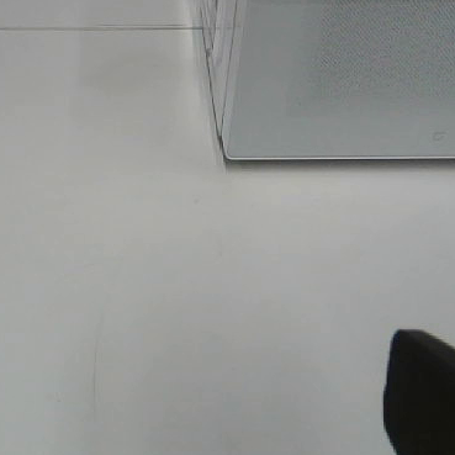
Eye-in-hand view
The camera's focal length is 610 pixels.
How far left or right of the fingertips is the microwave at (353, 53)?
Right 159 mm.

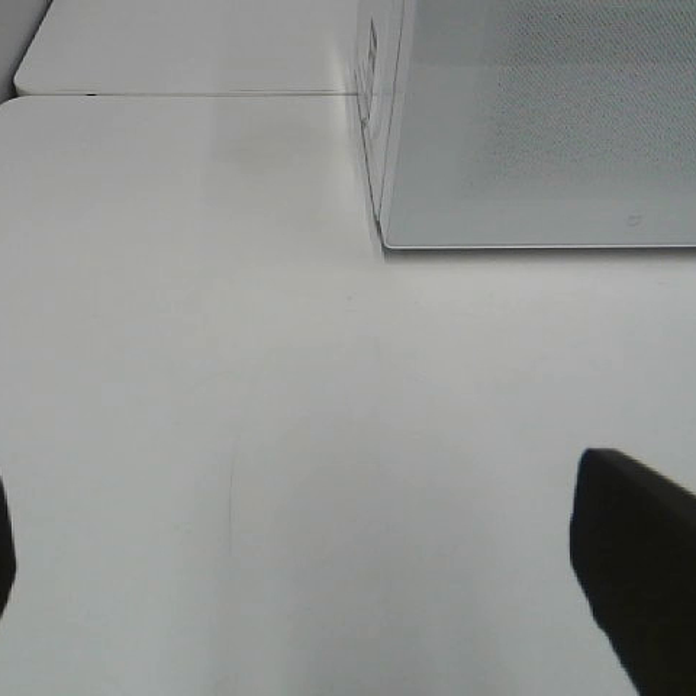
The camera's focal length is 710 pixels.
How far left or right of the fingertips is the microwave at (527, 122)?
Right 154 mm.

